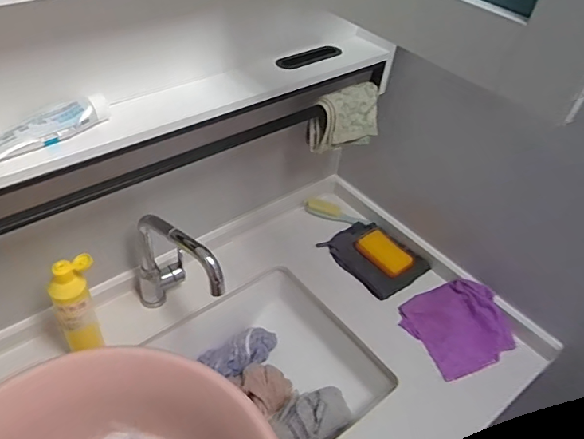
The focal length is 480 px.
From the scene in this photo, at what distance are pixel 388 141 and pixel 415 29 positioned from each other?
50.1 cm

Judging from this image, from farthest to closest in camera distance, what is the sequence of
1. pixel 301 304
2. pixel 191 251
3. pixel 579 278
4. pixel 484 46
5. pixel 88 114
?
pixel 301 304 → pixel 579 278 → pixel 191 251 → pixel 88 114 → pixel 484 46

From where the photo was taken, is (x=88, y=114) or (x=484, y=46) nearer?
(x=484, y=46)

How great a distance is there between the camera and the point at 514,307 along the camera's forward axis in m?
0.92

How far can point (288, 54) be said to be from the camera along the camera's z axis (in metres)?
0.79

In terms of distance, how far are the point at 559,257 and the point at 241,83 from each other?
0.57 metres

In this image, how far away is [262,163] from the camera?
106.8 cm

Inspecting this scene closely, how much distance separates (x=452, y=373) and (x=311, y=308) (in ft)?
0.93

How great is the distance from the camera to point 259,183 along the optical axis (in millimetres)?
1079

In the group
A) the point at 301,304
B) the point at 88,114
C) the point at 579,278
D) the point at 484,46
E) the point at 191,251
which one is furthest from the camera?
the point at 301,304

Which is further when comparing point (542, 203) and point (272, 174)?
point (272, 174)

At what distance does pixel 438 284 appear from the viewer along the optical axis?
3.327 ft

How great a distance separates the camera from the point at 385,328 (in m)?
0.91

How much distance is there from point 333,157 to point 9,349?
76.8 cm

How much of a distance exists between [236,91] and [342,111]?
0.20 meters

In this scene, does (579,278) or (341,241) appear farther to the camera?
(341,241)

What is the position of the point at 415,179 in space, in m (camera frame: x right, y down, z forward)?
(0.237, -0.076, 0.944)

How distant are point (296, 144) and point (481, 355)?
0.57 meters

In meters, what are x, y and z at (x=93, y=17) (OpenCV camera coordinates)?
(-0.271, -0.276, 0.633)

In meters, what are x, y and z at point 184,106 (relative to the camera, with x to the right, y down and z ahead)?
(-0.171, -0.179, 0.746)

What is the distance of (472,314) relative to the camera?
0.93m

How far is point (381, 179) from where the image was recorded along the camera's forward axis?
1.03 m

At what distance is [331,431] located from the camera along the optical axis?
0.83 metres
